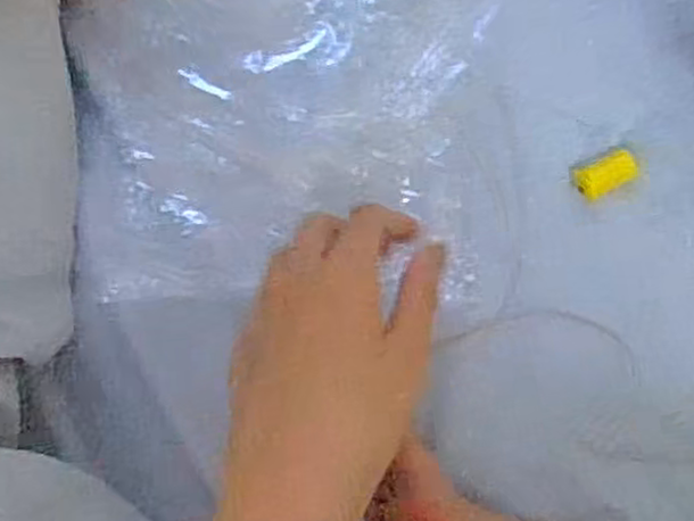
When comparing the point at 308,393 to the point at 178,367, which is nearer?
the point at 308,393

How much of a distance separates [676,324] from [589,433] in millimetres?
78

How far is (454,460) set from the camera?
1.460ft

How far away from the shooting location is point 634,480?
44.0 centimetres

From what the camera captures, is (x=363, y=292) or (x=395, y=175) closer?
(x=363, y=292)

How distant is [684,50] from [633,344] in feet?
0.562

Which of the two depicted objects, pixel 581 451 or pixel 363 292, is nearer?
pixel 363 292

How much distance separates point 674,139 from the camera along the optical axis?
44.9cm

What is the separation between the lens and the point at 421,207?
17.97 inches

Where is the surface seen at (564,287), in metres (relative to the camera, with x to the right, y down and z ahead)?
(0.124, 0.015, 0.451)

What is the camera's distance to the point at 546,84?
0.462 meters

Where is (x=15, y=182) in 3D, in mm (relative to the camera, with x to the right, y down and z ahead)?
(-173, -41, 424)

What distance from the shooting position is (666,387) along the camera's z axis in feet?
1.454

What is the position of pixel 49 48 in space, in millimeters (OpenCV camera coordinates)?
(-162, -116, 442)

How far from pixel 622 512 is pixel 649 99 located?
9.14 inches

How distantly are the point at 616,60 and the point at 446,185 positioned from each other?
0.123 metres

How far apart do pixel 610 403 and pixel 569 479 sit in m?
0.048

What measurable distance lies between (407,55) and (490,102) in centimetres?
5.6

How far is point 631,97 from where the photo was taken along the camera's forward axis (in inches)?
17.94

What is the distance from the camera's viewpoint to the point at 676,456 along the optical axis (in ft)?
1.440

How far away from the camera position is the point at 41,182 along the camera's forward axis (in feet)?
1.435
